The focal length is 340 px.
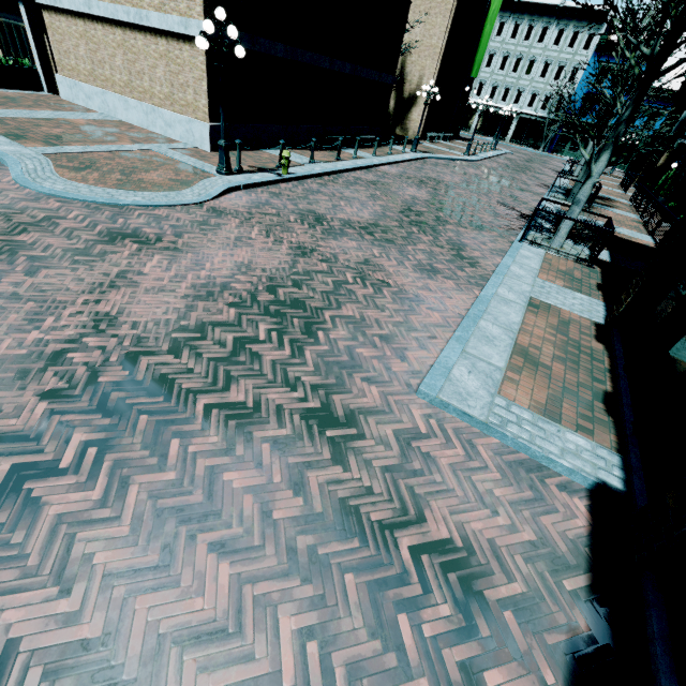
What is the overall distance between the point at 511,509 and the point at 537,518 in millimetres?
255

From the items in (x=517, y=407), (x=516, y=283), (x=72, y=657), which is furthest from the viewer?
(x=516, y=283)

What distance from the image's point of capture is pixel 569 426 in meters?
4.34

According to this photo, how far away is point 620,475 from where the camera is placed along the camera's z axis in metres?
3.82

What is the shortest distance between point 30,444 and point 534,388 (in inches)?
227

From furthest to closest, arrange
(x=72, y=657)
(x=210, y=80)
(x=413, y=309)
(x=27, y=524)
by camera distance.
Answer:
1. (x=210, y=80)
2. (x=413, y=309)
3. (x=27, y=524)
4. (x=72, y=657)

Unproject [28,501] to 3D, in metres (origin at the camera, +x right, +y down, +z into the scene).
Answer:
(-2.50, 1.26, 2.73)

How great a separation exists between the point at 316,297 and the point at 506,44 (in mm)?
54570

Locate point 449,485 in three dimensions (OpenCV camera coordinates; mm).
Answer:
(1091, 1452, 3508)

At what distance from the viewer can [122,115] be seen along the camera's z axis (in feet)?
45.4

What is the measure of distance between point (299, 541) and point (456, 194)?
49.9 ft

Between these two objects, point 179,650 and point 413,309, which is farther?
point 413,309

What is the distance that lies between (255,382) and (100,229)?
5.00 meters

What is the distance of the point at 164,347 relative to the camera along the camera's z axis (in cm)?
433

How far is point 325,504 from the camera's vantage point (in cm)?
312

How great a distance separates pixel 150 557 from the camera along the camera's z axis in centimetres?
257

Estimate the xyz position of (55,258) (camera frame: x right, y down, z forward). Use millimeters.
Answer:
(-4592, -1343, 5473)

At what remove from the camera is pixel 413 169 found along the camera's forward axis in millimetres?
17547

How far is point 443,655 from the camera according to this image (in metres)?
2.42

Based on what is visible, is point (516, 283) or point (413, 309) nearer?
point (413, 309)

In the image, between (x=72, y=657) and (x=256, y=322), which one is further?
(x=256, y=322)

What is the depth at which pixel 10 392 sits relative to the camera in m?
3.45

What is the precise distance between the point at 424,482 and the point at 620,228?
16.5 meters
